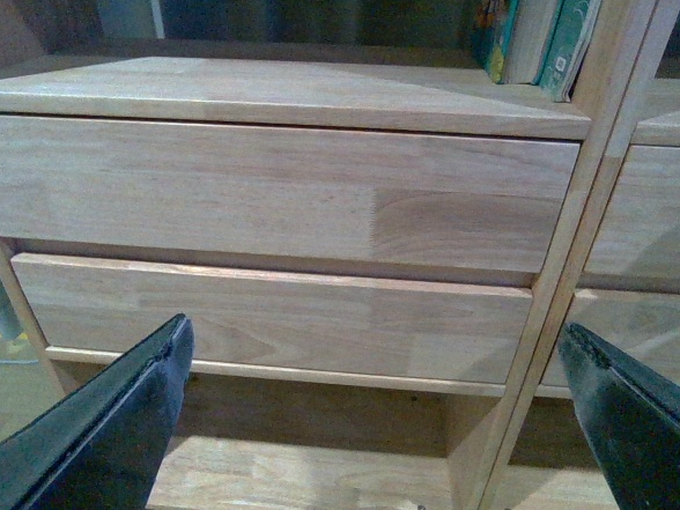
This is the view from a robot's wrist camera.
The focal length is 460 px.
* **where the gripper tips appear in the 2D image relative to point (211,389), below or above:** above
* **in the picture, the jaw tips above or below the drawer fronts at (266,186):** below
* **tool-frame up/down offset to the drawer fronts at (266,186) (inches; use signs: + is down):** 4
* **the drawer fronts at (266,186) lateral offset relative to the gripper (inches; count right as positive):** -3
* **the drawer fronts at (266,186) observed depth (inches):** 17
